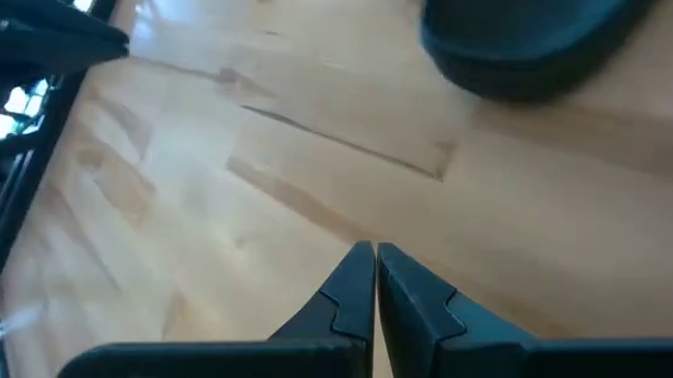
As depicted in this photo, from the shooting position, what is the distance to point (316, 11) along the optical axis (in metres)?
0.254

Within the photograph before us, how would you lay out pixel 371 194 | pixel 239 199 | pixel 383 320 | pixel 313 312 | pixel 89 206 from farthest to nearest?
pixel 89 206 → pixel 239 199 → pixel 371 194 → pixel 383 320 → pixel 313 312

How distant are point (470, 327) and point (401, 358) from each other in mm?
25

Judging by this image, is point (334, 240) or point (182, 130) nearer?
point (334, 240)

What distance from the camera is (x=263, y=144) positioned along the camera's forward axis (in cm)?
25.3

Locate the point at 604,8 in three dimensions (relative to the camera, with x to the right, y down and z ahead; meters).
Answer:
(0.084, -0.056, 0.118)

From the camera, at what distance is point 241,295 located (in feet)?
0.744

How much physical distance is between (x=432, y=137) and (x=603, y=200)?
72 millimetres

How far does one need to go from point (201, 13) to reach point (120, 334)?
0.287 m

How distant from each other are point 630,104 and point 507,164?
0.146ft

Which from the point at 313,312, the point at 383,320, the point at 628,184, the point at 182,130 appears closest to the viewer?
the point at 313,312

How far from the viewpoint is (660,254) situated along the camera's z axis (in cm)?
11.4

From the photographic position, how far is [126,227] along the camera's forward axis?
0.346 metres

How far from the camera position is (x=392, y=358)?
0.087 meters

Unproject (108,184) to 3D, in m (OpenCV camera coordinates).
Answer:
(-0.231, -0.004, 0.398)

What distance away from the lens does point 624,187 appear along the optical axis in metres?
0.124

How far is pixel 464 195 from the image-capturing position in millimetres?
158

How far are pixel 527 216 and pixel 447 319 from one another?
0.094m

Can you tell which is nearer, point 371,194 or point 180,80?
point 371,194

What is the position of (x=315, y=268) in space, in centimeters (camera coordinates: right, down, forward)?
(-1.0, 4.0, 19.8)

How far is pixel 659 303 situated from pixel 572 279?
0.92 inches

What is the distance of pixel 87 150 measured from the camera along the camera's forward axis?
1.529ft
